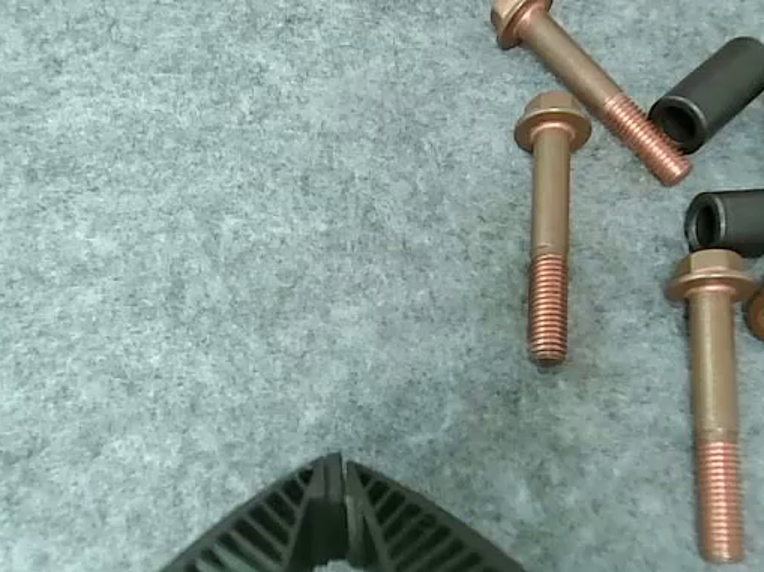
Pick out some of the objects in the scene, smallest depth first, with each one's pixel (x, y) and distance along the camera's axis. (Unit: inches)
copper flange bolt: [712, 281], 6.6 in
copper flange bolt: [553, 125], 7.2 in
copper flange bolt: [530, 23], 7.8 in

